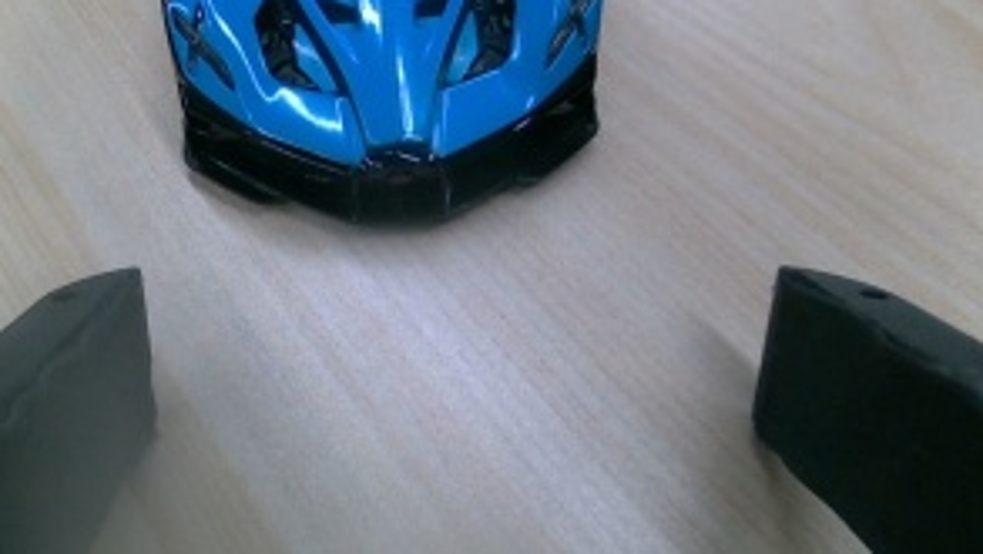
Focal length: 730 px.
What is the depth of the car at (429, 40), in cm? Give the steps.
Actual size ≈ 6.6 cm
Edges: (169, 40), (598, 40)
Apparent size = 598 − 169 = 429 px
Depth = focal length × actual size / apparent size = 730 × 6.6 / 429 = 11.2 cm
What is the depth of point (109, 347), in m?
0.08
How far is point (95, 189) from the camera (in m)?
0.12
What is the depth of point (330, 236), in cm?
11.9
